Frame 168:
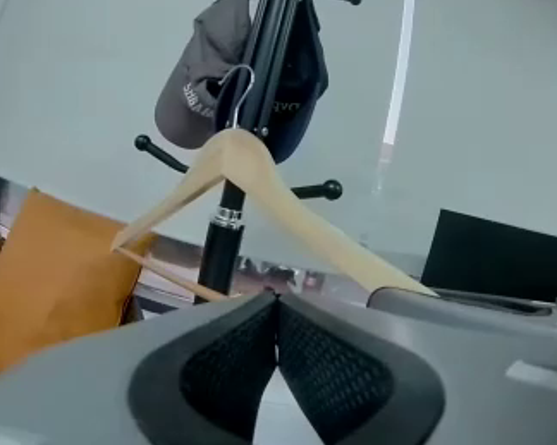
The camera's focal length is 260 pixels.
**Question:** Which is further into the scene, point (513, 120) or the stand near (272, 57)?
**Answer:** point (513, 120)

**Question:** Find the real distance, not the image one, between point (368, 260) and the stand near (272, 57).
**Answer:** roughly 27.8 centimetres

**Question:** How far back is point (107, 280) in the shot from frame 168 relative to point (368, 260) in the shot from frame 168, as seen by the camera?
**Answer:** roughly 39.7 centimetres

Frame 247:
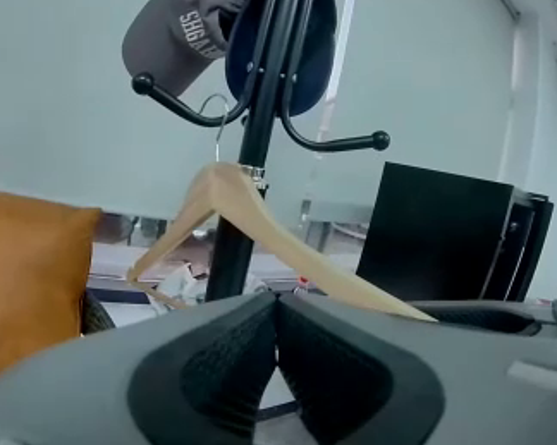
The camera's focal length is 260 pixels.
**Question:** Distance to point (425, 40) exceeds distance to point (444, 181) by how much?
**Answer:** roughly 34.2 centimetres

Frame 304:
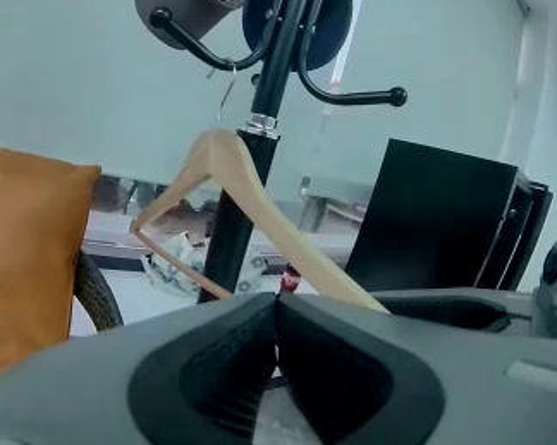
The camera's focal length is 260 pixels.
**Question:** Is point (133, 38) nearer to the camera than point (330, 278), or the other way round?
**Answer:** point (330, 278)

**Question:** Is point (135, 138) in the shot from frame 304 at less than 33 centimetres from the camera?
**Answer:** nope

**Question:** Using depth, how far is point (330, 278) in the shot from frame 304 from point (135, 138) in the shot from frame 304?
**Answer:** roughly 63.0 centimetres

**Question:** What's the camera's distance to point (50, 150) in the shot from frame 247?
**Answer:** roughly 50.6 centimetres

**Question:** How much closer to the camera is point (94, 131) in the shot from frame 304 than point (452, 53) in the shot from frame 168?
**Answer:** 18.1 centimetres

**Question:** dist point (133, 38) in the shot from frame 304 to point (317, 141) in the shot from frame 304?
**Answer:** roughly 62.5 centimetres

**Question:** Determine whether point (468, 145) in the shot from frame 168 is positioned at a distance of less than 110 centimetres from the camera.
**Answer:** yep

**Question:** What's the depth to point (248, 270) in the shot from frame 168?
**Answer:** roughly 113.9 centimetres

